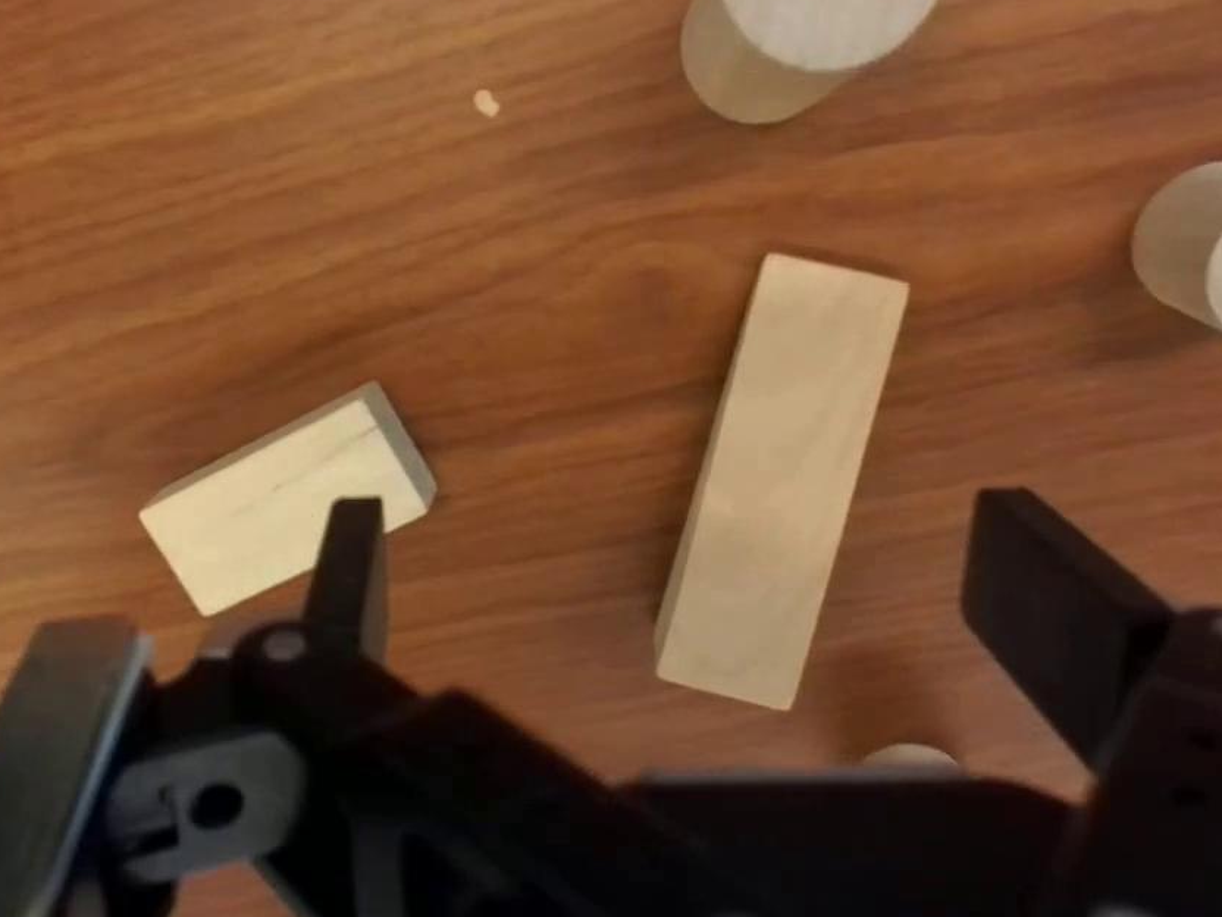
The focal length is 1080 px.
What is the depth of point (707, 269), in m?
0.23
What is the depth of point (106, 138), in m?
0.24
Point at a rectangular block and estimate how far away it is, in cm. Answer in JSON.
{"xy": [738, 619], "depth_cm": 23.9}
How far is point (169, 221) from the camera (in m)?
0.24
